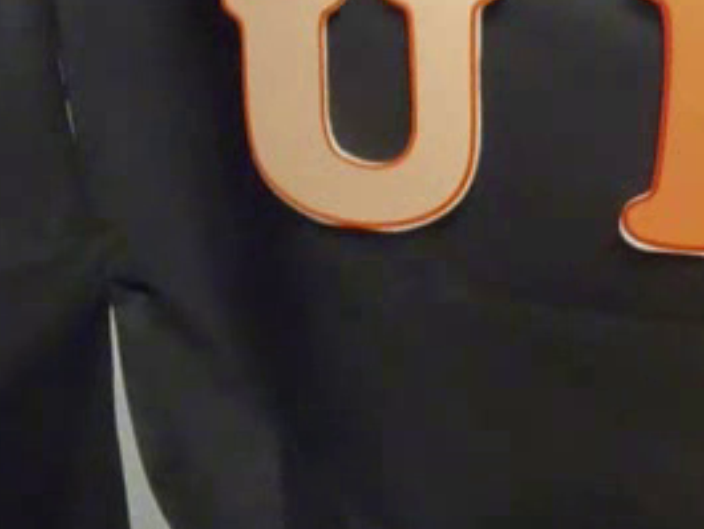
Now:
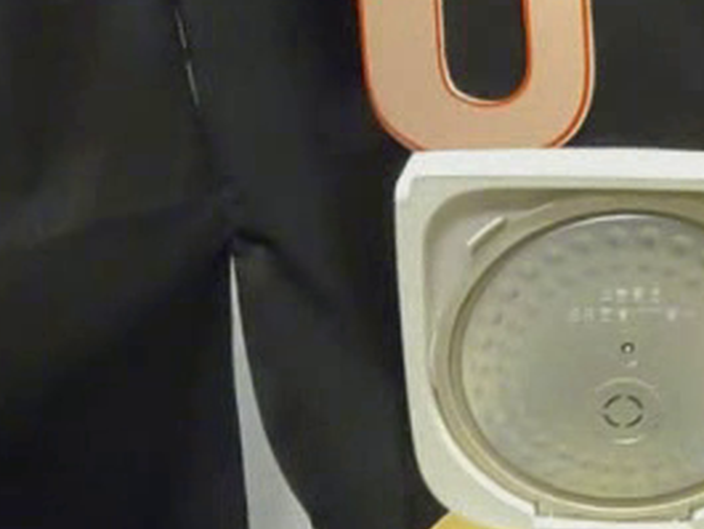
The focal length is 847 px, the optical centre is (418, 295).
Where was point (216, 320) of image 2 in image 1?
[96, 369]
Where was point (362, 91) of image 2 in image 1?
[244, 145]
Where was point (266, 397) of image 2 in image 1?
[148, 445]
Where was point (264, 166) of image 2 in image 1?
[143, 211]
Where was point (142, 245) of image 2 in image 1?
[17, 298]
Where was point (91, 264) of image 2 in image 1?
out of view
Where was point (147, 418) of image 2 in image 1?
[26, 472]
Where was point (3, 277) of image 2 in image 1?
out of view
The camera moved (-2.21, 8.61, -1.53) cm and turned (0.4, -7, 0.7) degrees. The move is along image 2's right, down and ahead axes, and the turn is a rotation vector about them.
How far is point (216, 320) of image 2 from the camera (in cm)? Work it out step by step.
Same point in image 1: (96, 369)
Lens distortion: too large to triangulate
Depth by eye ≈ 115.3 cm
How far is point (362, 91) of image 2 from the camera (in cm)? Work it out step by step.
Same point in image 1: (244, 145)
Lens distortion: too large to triangulate
Depth by eye ≈ 107.0 cm
